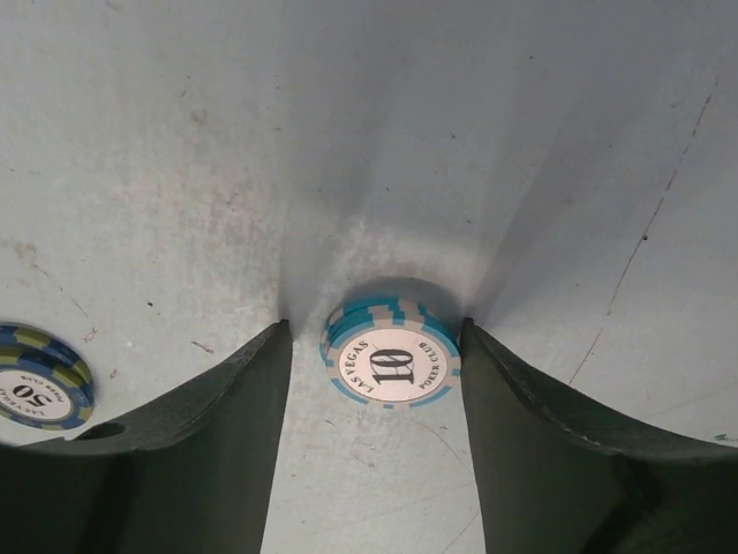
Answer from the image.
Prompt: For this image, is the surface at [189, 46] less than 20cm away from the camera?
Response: Yes.

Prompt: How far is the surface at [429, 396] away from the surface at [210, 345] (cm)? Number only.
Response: 7.1

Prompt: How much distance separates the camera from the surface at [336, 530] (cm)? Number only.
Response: 23.6

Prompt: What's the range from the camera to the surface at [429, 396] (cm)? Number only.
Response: 15.3

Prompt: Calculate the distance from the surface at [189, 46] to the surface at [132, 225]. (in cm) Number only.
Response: 5.1

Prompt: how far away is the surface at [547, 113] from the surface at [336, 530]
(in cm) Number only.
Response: 21.0

